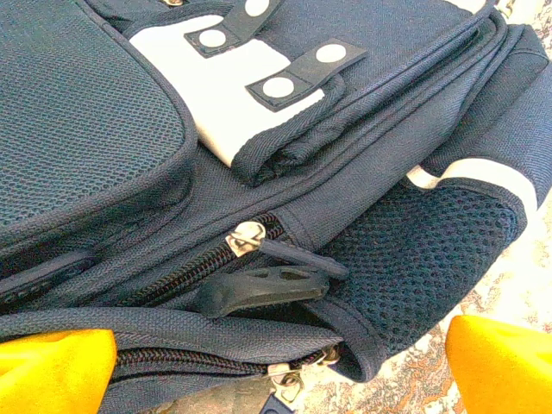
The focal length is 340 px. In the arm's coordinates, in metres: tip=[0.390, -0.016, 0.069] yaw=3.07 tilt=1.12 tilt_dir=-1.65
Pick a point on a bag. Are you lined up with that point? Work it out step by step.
Bag: pixel (252, 185)
Spot straight below the gripper: (280, 342)
Error right in the picture ≈ -0.010 m
Error up in the picture ≈ 0.057 m
Picture right, in the arm's axes = (cos(yaw), sin(yaw)) = (cos(3.07), sin(3.07)) = (-0.997, 0.072)
Picture up, in the arm's axes = (-sin(yaw), cos(yaw)) = (-0.072, -0.997)
Move = error right × picture right + error up × picture up = -0.010 × (-0.997, 0.072) + 0.057 × (-0.072, -0.997) = (0.006, -0.058) m
New position = tip + move = (0.390, -0.016) + (0.006, -0.058) = (0.396, -0.074) m
Length of the move = √(0.006² + (-0.058)²) = 0.058 m
Lined up (within 0.02 m)? 0.058 ≥ 0.02, so no
